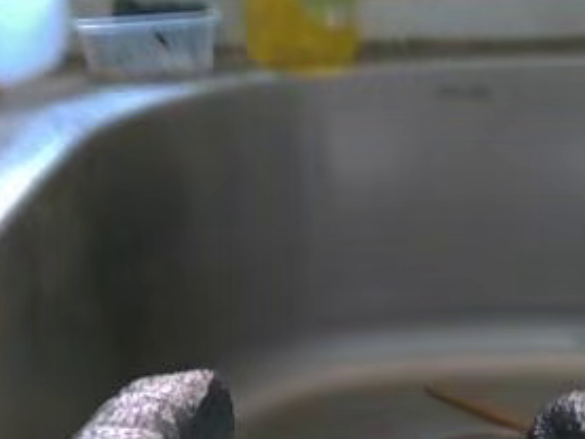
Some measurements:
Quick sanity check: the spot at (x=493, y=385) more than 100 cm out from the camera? No
